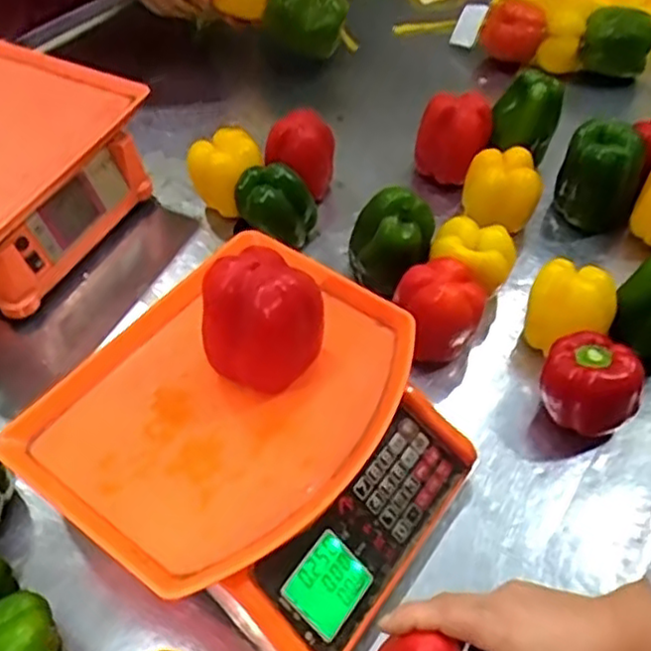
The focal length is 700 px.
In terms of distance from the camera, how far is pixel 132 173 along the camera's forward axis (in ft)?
2.605

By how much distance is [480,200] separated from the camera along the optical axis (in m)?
0.782

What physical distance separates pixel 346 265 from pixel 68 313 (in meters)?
0.303

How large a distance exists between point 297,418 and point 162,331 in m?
0.143

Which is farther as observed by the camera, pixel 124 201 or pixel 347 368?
pixel 124 201

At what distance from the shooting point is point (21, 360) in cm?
75.5

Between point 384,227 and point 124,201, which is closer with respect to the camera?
point 384,227

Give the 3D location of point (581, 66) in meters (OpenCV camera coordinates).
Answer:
(0.360, -0.364, 0.982)

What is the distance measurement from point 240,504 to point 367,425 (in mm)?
107

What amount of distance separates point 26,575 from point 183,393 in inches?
8.30

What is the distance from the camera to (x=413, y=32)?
1.076 m

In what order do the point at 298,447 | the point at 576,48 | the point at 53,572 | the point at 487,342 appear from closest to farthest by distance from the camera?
the point at 298,447, the point at 53,572, the point at 487,342, the point at 576,48

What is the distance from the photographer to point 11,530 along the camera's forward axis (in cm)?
58.4

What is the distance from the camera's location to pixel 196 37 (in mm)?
1248

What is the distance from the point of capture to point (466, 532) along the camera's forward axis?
0.582 m

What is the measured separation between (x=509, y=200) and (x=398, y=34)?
475 mm

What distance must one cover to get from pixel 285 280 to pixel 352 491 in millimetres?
176

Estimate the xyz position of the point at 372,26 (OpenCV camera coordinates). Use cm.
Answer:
(7.6, -48.5, 113.0)

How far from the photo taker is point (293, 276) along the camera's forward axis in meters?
0.476

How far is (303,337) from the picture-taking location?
492 mm

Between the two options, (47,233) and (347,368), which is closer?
(347,368)

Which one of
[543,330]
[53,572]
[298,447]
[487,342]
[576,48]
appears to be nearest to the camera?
[298,447]

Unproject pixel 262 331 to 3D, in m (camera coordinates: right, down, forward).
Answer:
(-0.044, 0.004, 0.482)
